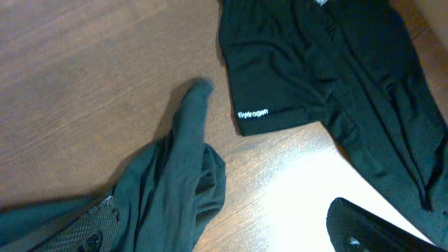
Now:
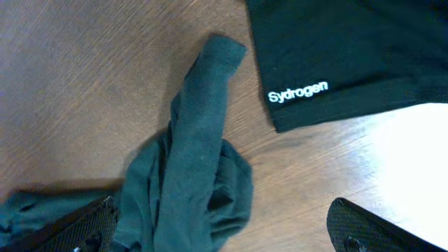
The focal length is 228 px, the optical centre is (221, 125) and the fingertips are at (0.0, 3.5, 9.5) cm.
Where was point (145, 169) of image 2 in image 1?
[142, 167]
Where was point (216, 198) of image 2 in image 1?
[201, 184]
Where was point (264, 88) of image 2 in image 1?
[235, 110]
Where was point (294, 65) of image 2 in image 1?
[250, 99]
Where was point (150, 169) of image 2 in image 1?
[147, 167]
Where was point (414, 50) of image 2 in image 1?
[302, 96]
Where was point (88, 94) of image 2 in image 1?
[101, 107]
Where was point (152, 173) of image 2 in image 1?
[149, 169]
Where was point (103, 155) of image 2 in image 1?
[97, 160]
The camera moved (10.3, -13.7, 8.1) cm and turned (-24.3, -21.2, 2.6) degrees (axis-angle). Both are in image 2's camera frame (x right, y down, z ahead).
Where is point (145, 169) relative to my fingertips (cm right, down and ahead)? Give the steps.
In image 1: (142, 167)
Lens distortion: small
With the camera's turn undone = (142, 167) rotated by (24.3, 21.2, -2.6) degrees = (230, 70)
Shift in y = 70 - 169 = -99 px
Pixels from centre = 70 - 125 = -55 px
Depth = (focal length · move down - pixels from centre · move ahead) / shift = (228 · (-13.7) - (-55) · 8.1) / (-99) = (-3123.6 - (-445.5)) / (-99) = -2678.1 / (-99) = 27.1 cm
Right of the camera = (x - centre x) · depth / focal length = (145 - 221) · 27.1 / 228 = -9.0 cm
Down from the camera = (y - centre y) · depth / focal length = (169 - 125) · 27.1 / 228 = 5.2 cm
Offset = (right, down, depth) - fingertips = (-9.0, 5.2, 27.1) - (0.0, 3.5, 9.5) = (-9.0, 1.7, 17.6) cm
Is that point where the fingertips would close? no
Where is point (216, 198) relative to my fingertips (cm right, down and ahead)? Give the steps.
In image 1: (201, 184)
Lens distortion: small
With the camera's turn undone = (201, 184) rotated by (24.3, 21.2, -2.6) degrees = (289, 84)
Shift in y = 84 - 198 = -114 px
Pixels from centre = 84 - 125 = -41 px
Depth = (focal length · move down - pixels from centre · move ahead) / shift = (228 · (-13.7) - (-41) · 8.1) / (-114) = (-3123.6 - (-332.1)) / (-114) = -2791.5 / (-114) = 24.5 cm
Right of the camera = (x - centre x) · depth / focal length = (216 - 221) · 24.5 / 228 = -0.5 cm
Down from the camera = (y - centre y) · depth / focal length = (198 - 125) · 24.5 / 228 = 7.8 cm
Offset = (right, down, depth) - fingertips = (-0.5, 7.8, 24.5) - (0.0, 3.5, 9.5) = (-0.5, 4.3, 15.0) cm
Is that point where the fingertips would close? no
